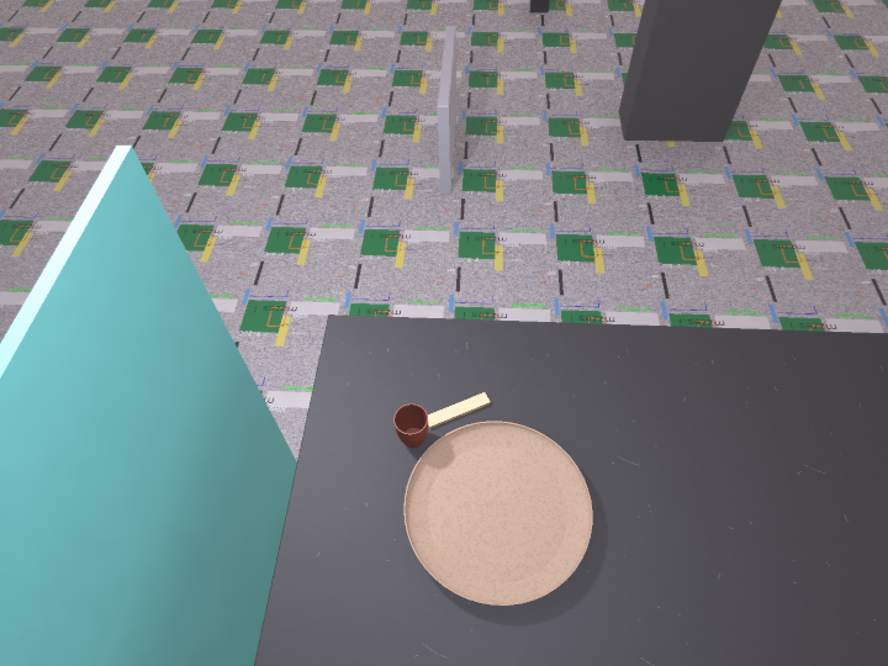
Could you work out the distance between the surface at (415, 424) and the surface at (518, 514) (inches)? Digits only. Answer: 8.1
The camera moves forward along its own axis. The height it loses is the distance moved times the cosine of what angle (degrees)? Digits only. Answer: 36
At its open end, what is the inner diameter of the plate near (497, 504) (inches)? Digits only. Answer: 10.1
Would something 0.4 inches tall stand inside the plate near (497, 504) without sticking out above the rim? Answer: yep
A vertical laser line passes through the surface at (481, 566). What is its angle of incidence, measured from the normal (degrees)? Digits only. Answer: 0
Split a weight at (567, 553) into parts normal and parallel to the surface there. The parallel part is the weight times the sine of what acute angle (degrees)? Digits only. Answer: 22
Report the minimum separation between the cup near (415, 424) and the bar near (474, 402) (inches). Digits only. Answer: 0.5
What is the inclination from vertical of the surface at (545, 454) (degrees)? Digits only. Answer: 67
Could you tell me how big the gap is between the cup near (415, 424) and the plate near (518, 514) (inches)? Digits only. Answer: 0.5
